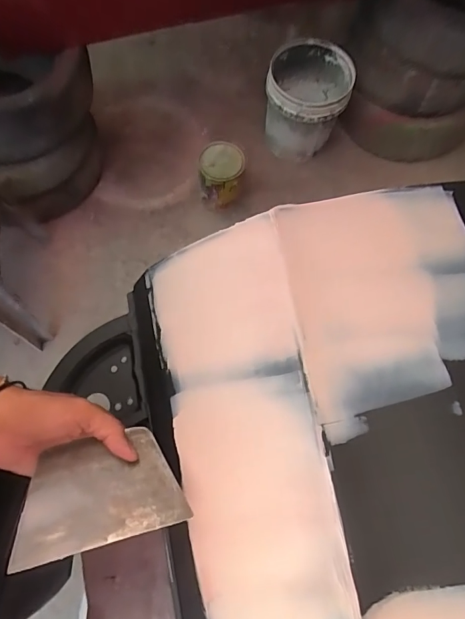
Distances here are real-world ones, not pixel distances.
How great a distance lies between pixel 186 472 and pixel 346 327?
220mm

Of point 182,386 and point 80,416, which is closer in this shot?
point 80,416

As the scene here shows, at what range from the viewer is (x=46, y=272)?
1491mm

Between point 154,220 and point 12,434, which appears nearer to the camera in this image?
point 12,434

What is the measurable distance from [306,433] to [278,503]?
0.226 feet

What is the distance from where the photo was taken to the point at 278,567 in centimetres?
36.8

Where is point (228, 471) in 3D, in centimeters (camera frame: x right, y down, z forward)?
(-0.4, 15.9, 40.5)

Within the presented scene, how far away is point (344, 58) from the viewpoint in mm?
1445

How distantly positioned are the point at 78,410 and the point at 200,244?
0.718ft

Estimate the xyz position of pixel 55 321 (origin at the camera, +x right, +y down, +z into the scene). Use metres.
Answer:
(-0.659, 0.046, 1.536)

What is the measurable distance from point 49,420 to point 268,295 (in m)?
0.241

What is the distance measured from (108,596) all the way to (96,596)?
1.8 cm

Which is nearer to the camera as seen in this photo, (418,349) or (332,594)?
(332,594)

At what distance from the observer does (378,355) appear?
1.391ft

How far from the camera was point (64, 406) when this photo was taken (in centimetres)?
36.2

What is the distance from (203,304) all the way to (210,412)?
0.116 m

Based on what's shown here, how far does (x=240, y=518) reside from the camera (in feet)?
1.277

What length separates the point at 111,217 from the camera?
1.709 metres

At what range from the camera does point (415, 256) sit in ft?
1.486

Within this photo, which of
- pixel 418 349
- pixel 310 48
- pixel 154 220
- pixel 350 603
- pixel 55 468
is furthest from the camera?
pixel 154 220

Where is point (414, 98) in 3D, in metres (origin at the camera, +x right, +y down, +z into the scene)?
(0.638, -0.741, 1.449)

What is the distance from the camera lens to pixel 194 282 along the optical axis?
1.513 feet

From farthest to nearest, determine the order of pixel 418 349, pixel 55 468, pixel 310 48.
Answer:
pixel 310 48 → pixel 418 349 → pixel 55 468
